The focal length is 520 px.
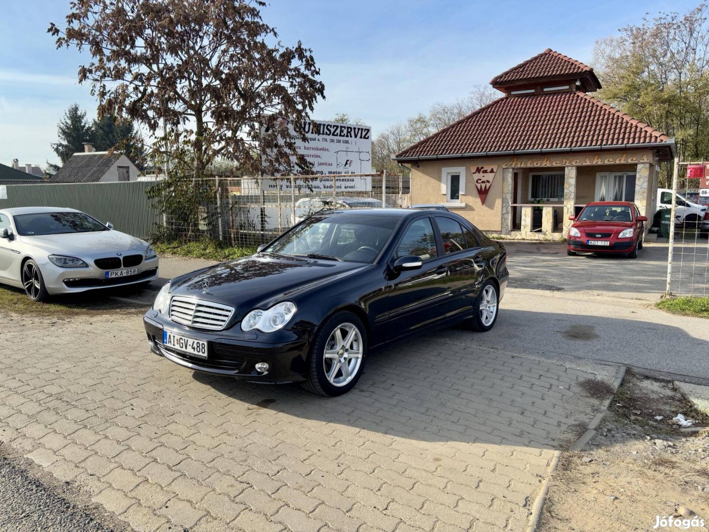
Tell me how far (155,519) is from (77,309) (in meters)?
6.10

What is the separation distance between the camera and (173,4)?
49.4 feet

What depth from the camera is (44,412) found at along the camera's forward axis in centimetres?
412

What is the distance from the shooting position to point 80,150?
6331 cm

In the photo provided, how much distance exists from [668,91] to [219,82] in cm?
2724

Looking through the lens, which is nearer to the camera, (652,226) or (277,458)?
(277,458)

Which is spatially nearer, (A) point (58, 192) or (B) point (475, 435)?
(B) point (475, 435)

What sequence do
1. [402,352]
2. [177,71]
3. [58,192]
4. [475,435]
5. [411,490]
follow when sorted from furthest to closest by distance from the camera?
[58,192] → [177,71] → [402,352] → [475,435] → [411,490]

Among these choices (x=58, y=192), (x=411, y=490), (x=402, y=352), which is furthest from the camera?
(x=58, y=192)

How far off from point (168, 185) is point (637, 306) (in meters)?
12.5

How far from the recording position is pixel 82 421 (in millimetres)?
3955

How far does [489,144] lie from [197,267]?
12.3 metres

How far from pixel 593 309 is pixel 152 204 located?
13.2 metres

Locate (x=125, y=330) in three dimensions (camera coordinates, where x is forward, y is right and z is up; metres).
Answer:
(6.68, -2.92, -0.82)

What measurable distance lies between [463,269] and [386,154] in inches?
1979

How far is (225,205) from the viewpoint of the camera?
48.2 feet

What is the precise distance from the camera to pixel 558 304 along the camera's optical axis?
8.60 metres

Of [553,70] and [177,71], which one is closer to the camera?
[177,71]

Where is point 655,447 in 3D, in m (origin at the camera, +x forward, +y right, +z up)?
(3.82, 2.19, -1.32)

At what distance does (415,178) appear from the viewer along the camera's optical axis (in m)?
21.2

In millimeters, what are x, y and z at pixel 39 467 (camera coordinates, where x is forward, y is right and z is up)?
(3328, -1998, -1279)

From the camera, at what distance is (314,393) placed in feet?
14.6

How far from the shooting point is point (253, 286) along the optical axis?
450 centimetres
